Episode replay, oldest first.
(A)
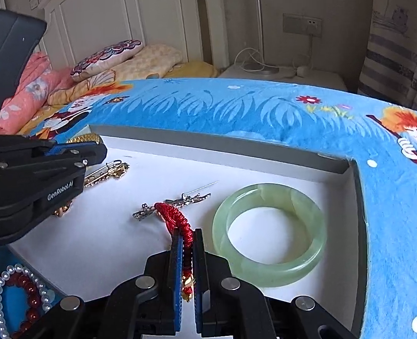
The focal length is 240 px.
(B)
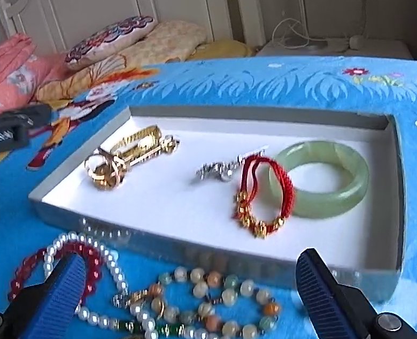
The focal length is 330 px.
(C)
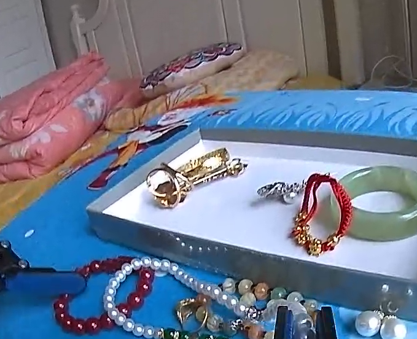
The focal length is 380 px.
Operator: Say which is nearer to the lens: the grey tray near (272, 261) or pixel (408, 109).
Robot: the grey tray near (272, 261)
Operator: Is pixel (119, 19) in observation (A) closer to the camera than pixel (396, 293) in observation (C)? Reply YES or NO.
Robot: NO
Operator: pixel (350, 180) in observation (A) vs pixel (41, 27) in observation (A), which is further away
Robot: pixel (350, 180) in observation (A)
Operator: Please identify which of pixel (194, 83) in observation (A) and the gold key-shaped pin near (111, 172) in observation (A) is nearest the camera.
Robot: the gold key-shaped pin near (111, 172) in observation (A)
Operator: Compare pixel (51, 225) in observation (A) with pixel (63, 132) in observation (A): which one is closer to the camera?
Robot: pixel (51, 225) in observation (A)
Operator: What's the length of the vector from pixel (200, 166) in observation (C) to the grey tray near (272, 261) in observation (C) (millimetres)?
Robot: roughly 171 mm
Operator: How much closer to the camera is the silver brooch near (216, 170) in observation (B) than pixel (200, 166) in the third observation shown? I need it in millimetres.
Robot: 88 mm
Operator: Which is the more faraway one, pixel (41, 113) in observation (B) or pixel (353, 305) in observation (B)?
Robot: pixel (41, 113) in observation (B)
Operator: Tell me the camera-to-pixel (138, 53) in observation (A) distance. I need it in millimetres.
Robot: roughly 973 mm
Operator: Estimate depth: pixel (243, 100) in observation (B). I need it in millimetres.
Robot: roughly 402 mm
